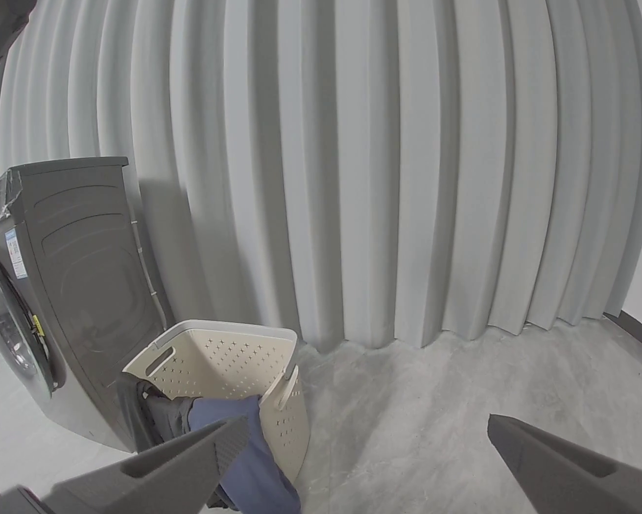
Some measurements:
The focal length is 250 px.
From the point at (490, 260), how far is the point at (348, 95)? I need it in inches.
30.4 in.
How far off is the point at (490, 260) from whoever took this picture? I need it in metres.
0.825 m.
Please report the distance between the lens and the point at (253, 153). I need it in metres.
0.791 m.
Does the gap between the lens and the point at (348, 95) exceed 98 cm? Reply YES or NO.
NO.
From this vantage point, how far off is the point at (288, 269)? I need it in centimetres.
97.4 cm.
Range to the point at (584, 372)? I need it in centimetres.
61.5 cm.
